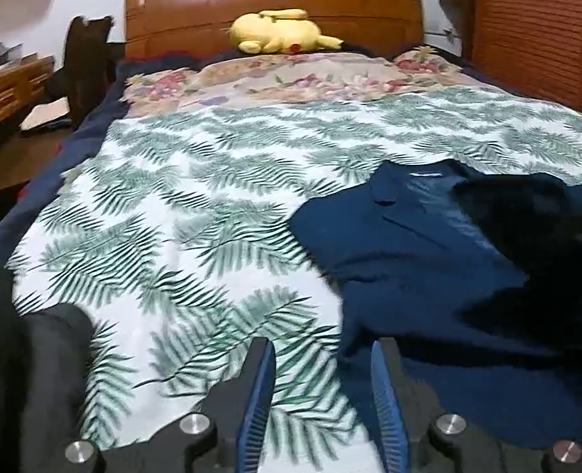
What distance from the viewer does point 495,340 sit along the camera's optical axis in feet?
0.864

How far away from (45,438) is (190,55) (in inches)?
65.13

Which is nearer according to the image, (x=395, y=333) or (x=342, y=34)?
(x=395, y=333)

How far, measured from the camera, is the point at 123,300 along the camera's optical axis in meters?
0.379

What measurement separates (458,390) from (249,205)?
368 mm

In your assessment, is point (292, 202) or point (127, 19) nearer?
point (292, 202)

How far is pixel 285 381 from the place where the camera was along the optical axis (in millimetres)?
283

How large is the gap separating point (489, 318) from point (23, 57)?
219.9 cm

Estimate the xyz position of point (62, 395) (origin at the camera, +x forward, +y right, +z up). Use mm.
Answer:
(224, -163, -108)

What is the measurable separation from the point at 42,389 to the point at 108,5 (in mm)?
1968

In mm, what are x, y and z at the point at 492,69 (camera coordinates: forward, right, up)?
(1420, 853, 739)

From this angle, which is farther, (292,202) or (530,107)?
(530,107)

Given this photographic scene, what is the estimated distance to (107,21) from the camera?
1.231m

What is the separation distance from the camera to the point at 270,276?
1.265ft

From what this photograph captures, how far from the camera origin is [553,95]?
109.4 cm

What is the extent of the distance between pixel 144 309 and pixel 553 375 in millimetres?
371

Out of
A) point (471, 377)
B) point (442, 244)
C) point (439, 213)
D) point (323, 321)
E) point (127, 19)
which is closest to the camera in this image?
point (471, 377)

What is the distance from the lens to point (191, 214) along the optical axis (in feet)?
1.680

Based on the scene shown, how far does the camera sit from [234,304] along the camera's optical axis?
0.358 m

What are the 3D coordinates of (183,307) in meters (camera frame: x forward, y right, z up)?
(0.363, -0.104, -0.068)

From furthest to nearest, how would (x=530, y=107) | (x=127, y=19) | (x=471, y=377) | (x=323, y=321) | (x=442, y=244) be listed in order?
1. (x=127, y=19)
2. (x=530, y=107)
3. (x=442, y=244)
4. (x=323, y=321)
5. (x=471, y=377)

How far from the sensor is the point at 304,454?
23.0cm

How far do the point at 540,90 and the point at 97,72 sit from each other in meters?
1.638
